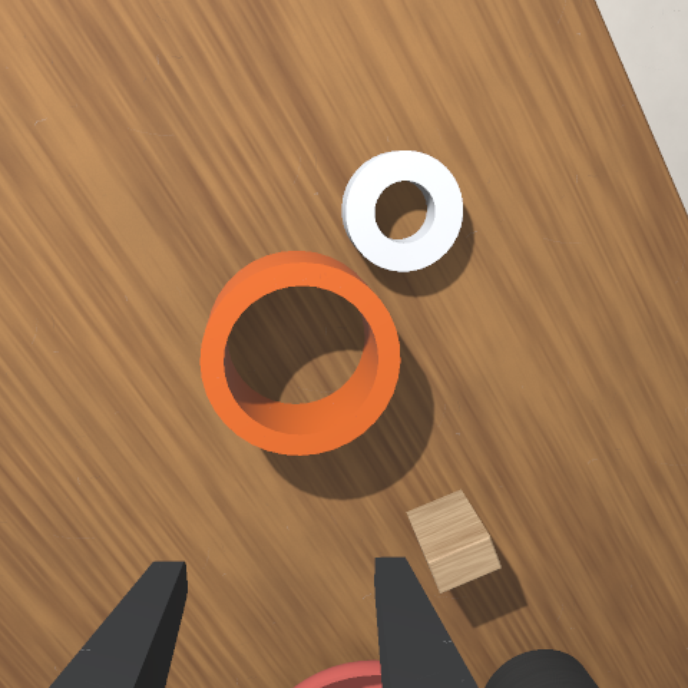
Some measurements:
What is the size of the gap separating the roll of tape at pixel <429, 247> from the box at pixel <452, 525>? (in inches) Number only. 5.5
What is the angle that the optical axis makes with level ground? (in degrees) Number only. 74
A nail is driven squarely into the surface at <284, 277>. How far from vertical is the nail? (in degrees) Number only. 0
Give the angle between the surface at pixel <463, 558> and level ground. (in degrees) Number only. 1
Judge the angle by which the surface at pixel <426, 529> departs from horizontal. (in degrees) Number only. 90
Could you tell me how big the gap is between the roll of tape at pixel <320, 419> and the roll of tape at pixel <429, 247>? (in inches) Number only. 0.4
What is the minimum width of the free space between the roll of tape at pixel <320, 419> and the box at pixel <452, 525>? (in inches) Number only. 3.0
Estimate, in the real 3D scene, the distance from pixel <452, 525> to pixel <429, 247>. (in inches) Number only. 6.1
